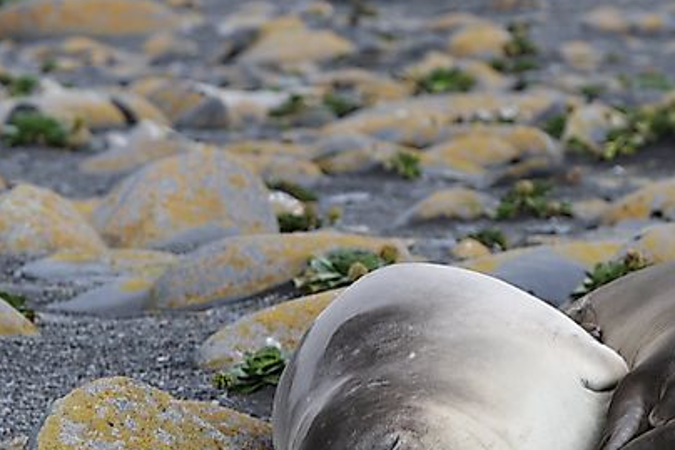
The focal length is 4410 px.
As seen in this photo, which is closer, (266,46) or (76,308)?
(76,308)

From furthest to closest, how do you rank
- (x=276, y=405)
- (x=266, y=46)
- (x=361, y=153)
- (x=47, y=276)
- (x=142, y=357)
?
1. (x=266, y=46)
2. (x=361, y=153)
3. (x=47, y=276)
4. (x=142, y=357)
5. (x=276, y=405)

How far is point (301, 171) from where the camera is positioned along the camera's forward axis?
22.8 meters

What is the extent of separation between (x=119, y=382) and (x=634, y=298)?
1.92 m

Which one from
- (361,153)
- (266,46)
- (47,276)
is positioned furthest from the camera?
(266,46)

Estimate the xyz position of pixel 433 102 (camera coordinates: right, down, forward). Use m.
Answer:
(0.57, -0.73, 26.40)

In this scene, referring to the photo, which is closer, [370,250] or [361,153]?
[370,250]

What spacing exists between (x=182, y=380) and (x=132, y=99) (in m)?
12.4

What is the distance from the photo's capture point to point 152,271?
17234 mm

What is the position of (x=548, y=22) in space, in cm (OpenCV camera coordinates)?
(160, -153, 3350)

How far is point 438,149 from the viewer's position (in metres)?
23.7

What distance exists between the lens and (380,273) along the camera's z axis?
11.9 meters

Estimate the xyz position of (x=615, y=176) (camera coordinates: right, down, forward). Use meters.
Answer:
(1.43, -0.25, 22.66)

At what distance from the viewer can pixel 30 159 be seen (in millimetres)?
24262

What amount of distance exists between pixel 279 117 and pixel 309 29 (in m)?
5.57

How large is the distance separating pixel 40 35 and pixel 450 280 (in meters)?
21.6

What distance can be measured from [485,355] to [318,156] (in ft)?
42.1

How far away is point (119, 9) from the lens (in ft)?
111

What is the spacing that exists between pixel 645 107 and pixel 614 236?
22.6ft

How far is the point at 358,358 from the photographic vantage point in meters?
11.0

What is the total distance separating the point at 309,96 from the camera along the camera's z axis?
27661 millimetres

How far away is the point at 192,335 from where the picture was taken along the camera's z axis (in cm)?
1504

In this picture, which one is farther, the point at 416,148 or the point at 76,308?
the point at 416,148
